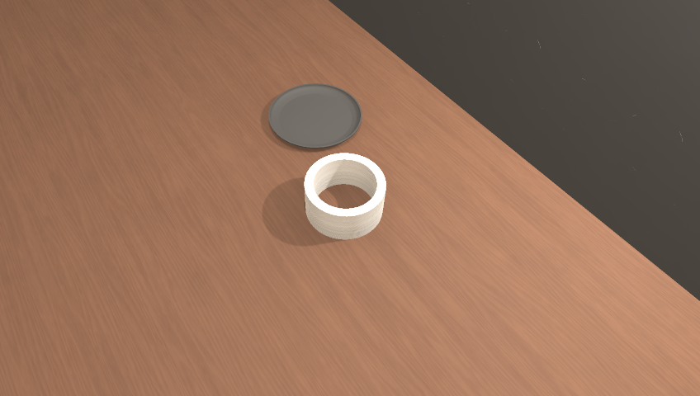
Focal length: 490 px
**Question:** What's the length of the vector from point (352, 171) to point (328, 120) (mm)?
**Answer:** 124 mm.

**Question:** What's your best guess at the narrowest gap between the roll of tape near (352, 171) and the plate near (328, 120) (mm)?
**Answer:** 49 mm.

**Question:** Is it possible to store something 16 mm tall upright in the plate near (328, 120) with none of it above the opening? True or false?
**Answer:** False.

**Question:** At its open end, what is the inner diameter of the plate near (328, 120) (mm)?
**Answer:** 130 mm.

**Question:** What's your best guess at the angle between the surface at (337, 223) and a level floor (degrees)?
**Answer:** 90 degrees.

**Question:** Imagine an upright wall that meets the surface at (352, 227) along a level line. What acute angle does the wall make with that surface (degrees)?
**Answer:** 0 degrees.

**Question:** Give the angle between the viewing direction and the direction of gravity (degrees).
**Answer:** 38 degrees.

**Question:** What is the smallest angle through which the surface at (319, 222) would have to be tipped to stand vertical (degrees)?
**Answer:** 0 degrees.

